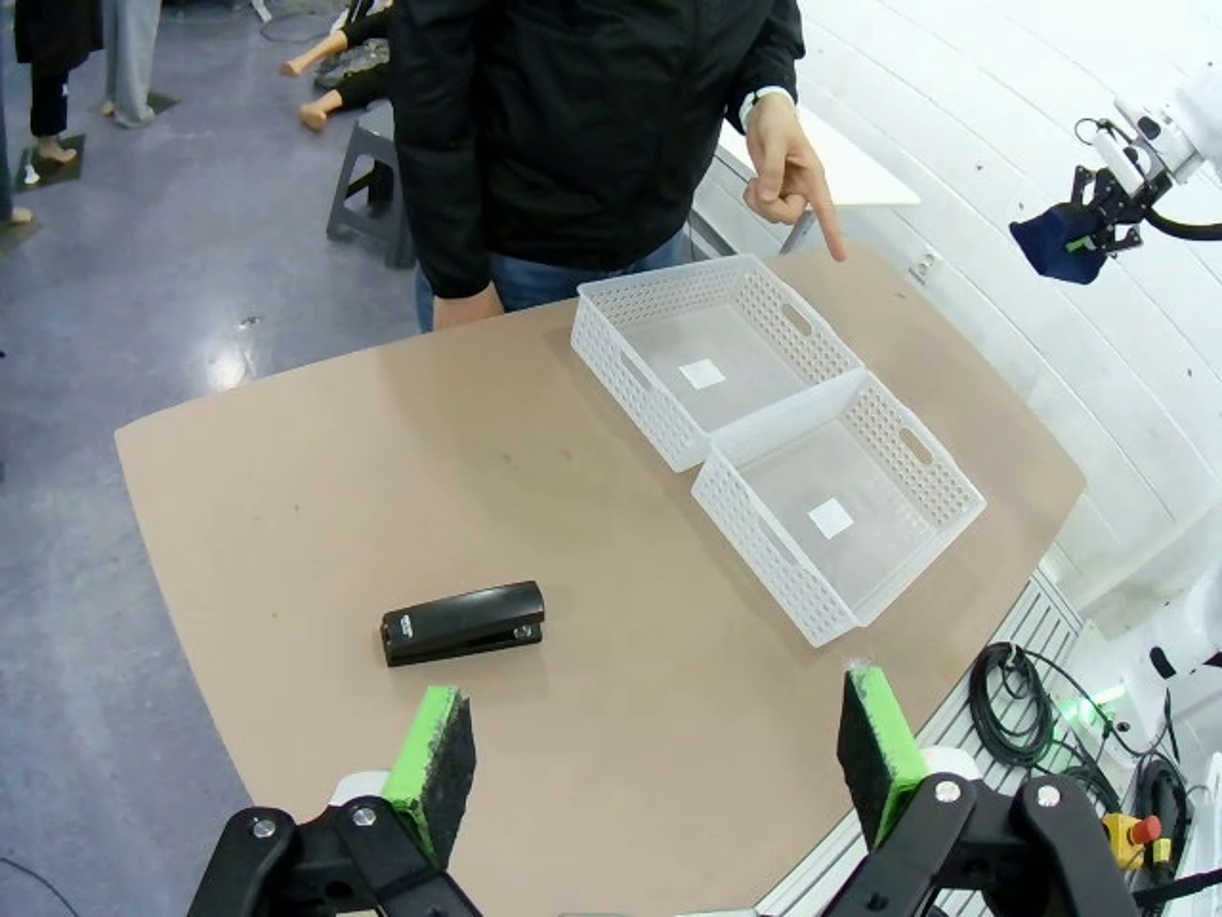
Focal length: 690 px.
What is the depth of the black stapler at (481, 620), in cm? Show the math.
Actual span: about 11.6 cm
Endpoints: (382, 638), (543, 610)
Span in pixels = sqrt((543 - 382)^2 + (638 - 610)^2) = 163 px
Depth = focal length * actual span / span in pixels = 690 * 11.6 / 163 = 49.1 cm
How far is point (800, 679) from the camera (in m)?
0.586
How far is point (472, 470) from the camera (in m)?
0.589
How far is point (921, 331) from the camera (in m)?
1.054
